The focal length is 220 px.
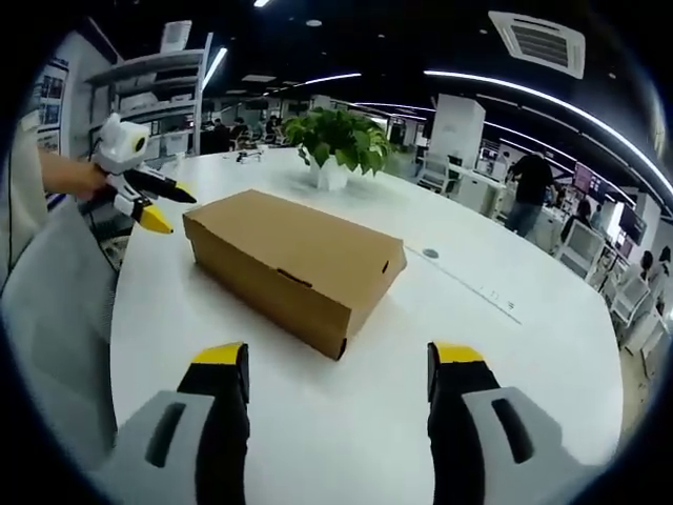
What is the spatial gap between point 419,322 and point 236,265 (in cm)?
25.3

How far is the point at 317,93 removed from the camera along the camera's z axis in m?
5.55

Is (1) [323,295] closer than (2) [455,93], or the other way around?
(1) [323,295]

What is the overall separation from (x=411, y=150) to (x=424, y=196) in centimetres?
503.3

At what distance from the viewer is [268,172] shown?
0.93 meters

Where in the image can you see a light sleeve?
(23, 187)

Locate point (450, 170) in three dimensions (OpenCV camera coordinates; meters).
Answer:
(1.725, -1.188, 2.914)

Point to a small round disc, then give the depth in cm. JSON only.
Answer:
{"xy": [428, 253], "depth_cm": 46.0}

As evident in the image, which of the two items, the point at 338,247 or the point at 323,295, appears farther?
the point at 338,247

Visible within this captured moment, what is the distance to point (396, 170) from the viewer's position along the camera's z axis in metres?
4.88

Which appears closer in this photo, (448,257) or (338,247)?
(338,247)

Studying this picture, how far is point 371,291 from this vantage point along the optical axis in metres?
0.20

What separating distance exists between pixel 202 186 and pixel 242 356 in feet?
2.64

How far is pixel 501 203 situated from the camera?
2.29 m

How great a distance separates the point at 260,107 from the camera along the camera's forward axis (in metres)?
5.37

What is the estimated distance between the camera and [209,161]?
1.14m

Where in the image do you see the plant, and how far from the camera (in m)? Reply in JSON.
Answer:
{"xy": [337, 142], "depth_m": 0.636}

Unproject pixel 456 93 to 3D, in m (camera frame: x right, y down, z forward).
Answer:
(2.903, -3.783, 3.800)

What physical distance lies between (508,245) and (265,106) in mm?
6988

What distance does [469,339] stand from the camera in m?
0.26
